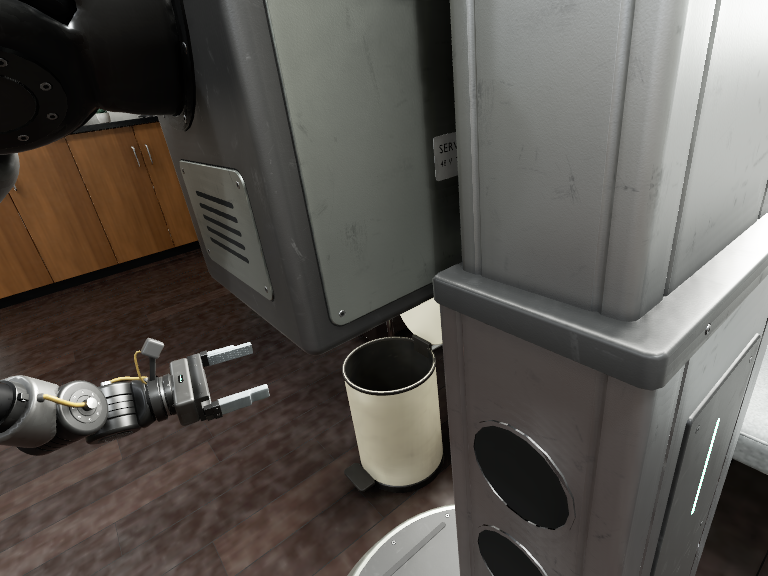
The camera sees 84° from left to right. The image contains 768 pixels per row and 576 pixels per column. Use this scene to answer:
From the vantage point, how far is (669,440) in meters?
0.20

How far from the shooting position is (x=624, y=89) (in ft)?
0.46

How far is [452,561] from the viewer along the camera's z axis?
730 mm

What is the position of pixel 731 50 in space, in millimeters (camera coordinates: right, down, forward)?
(126, -86, 154)

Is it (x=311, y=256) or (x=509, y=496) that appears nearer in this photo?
(x=311, y=256)

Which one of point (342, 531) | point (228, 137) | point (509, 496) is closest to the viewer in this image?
point (228, 137)

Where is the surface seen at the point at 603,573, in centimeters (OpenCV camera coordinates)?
(10.9, 14.2, 21.1)

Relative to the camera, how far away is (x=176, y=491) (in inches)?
49.41

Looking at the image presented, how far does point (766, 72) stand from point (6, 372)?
2.72 meters

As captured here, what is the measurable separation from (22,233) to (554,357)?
3.44 metres

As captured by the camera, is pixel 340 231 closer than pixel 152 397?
Yes

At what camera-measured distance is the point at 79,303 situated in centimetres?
267.9

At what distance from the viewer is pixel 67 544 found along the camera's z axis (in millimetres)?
1140

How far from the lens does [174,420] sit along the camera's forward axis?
154.6 cm

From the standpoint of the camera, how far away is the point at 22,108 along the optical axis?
187 mm

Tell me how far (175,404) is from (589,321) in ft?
2.00

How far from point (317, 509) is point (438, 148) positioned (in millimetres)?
1150

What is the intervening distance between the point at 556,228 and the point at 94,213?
11.175 ft

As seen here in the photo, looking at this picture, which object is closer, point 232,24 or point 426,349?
point 232,24

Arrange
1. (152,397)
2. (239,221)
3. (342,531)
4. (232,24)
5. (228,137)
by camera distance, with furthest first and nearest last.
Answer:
(342,531) > (152,397) > (239,221) > (228,137) > (232,24)

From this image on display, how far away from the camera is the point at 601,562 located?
20.9 cm

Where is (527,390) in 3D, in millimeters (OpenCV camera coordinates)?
(70, 50, 207)

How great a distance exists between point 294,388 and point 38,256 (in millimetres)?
2278
